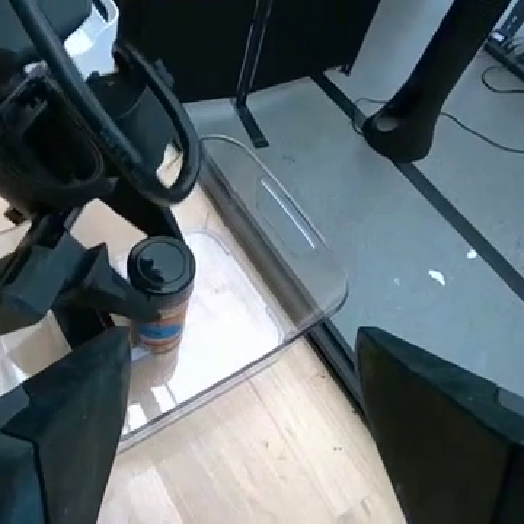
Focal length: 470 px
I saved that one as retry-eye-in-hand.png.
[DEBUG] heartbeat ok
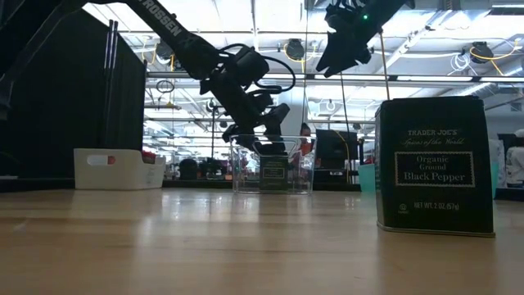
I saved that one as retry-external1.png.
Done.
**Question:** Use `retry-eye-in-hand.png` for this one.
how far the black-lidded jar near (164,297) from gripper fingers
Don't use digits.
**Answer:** nineteen centimetres

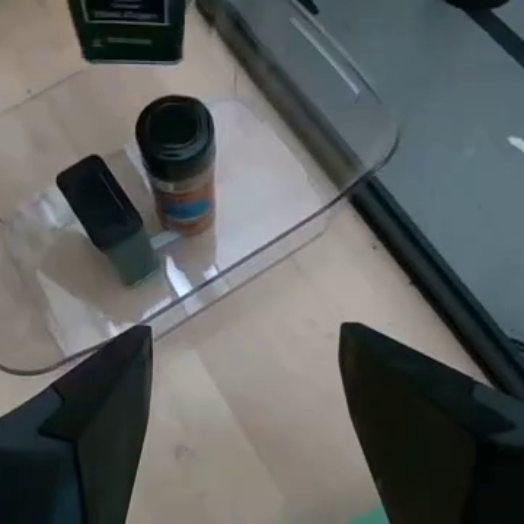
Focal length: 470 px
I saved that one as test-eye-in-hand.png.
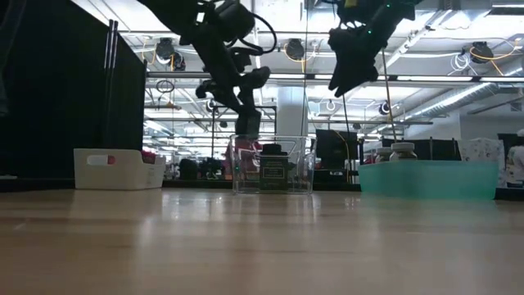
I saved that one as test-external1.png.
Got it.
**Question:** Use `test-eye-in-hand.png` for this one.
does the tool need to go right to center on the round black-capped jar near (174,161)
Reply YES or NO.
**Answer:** NO

